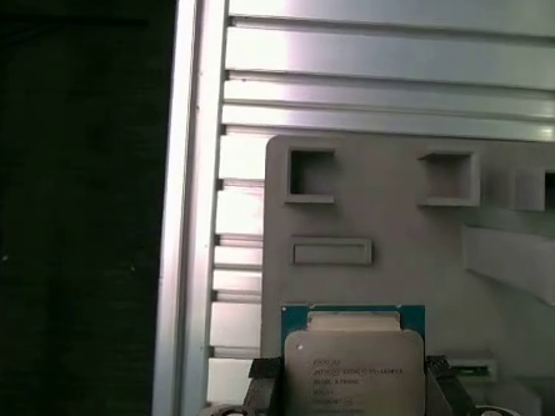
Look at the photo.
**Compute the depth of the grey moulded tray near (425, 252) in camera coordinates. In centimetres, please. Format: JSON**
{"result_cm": 34.9}

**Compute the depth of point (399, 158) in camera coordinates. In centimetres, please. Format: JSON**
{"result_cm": 34.9}

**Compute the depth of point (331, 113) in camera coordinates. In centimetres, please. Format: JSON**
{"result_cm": 35.8}

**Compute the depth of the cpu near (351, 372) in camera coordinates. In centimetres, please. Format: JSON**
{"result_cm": 15.1}

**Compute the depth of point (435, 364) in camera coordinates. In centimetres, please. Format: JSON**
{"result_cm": 14.9}

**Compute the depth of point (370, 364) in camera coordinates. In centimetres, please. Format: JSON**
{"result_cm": 15.0}

